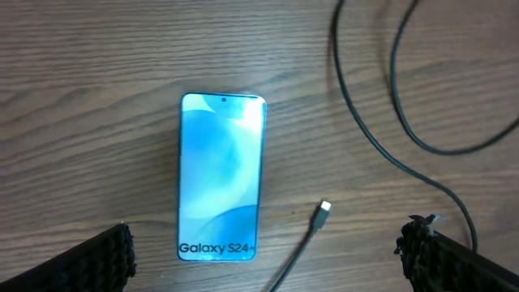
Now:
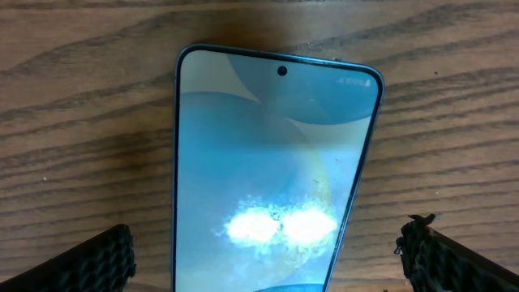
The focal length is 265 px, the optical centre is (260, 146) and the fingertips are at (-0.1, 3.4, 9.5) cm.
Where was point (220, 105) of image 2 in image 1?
[200, 115]
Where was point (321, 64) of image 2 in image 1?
[240, 96]
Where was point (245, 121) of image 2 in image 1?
[210, 121]
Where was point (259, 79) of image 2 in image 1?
[214, 103]
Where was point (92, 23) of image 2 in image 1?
[143, 86]
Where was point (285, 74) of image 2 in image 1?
[225, 101]
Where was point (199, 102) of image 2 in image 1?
[191, 114]
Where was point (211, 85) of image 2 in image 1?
[195, 107]
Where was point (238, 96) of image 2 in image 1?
[207, 111]
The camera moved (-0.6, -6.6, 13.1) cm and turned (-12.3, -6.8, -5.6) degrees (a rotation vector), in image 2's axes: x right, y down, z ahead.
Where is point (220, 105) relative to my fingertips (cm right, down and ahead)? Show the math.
In image 1: (200, 115)
Lens distortion: small
Without the rotation = (200, 115) rotated by (12.3, 6.8, 5.6) degrees = (236, 52)
Parallax in y = 52 − 105 = -53 px
Pixels from centre = 52 − 146 = -94 px
Depth = (focal length × move down − pixels from centre × move ahead) / parallax = (265 × (-6.6) − (-94) × 13.1) / (-53) = (-1749 − (-1231.4)) / (-53) = -517.6 / (-53) = 9.8 cm
Right of the camera = (x − centre x) × depth / focal length = (220 − 260) × 9.8 / 265 = -1.5 cm
Down from the camera = (y − centre y) × depth / focal length = (105 − 146) × 9.8 / 265 = -1.5 cm
From the fingertips = (right, down, depth) − fingertips = (-1.5, -1.5, 9.8) − (-0.1, 3.4, 9.5) = (-1.4, -4.9, 0.3) cm
Would closing now pinch that exact spot? no
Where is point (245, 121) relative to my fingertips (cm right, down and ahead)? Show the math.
In image 1: (210, 121)
Lens distortion: small
Without the rotation = (210, 121) rotated by (12.3, 6.8, 5.6) degrees = (246, 59)
Parallax in y = 59 − 121 = -62 px
Pixels from centre = 59 − 146 = -87 px
Depth = (focal length × move down − pixels from centre × move ahead) / parallax = (265 × (-6.6) − (-87) × 13.1) / (-62) = (-1749 − (-1139.7)) / (-62) = -609.3 / (-62) = 9.8 cm
Right of the camera = (x − centre x) × depth / focal length = (245 − 260) × 9.8 / 265 = -0.6 cm
Down from the camera = (y − centre y) × depth / focal length = (121 − 146) × 9.8 / 265 = -0.9 cm
From the fingertips = (right, down, depth) − fingertips = (-0.6, -0.9, 9.8) − (-0.1, 3.4, 9.5) = (-0.5, -4.3, 0.3) cm
Would closing now pinch that exact spot? no
